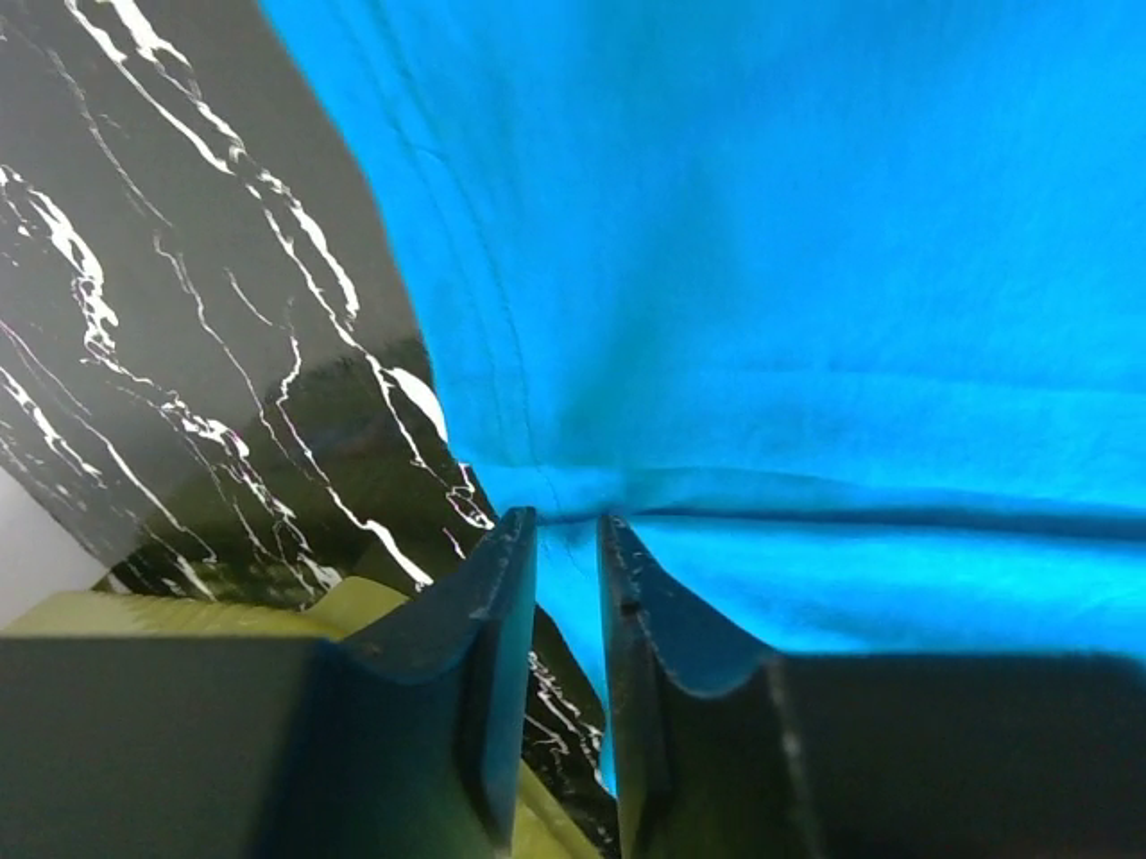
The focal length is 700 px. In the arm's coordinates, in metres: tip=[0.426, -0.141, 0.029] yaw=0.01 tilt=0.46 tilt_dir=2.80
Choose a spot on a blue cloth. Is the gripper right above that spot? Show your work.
Blue cloth: pixel (778, 278)
Where the gripper would land: (583, 501)
Offset right in the image ≈ 0.031 m
Offset up in the image ≈ 0.062 m
Image right, in the arm's axes = (cos(yaw), sin(yaw)) = (cos(0.01), sin(0.01)) = (1.000, 0.010)
Image up, in the arm's axes = (-sin(yaw), cos(yaw)) = (-0.010, 1.000)
Move = offset right * image right + offset up * image up = 0.031 * (1.000, 0.010) + 0.062 * (-0.010, 1.000) = (0.030, 0.062) m
New position = tip + move = (0.426, -0.141) + (0.030, 0.062) = (0.456, -0.079) m
Length of the move = sqrt(0.030^2 + 0.062^2) = 0.069 m
Lined up (within 0.02 m)? 0.069 >= 0.02, so no
